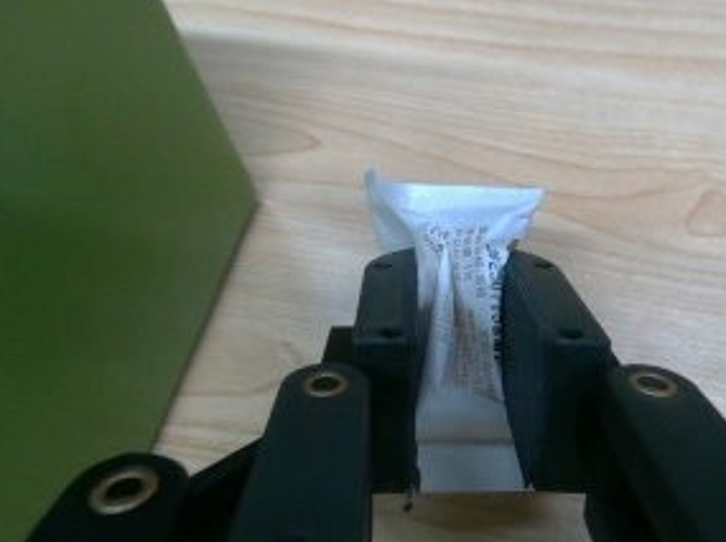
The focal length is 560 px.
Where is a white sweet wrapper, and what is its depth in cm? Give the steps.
Position in the image: (459, 222)
Edges: (434, 490), (453, 188)
Apparent span = sqrt((453 - 434)^2 + (490 - 188)^2) = 303 px
True span: about 5.0 cm
Distance = focal length * true span / apparent span = 560 * 5.0 / 303 = 9.2 cm
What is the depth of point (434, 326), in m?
0.091
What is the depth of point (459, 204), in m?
0.095
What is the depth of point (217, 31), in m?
0.181
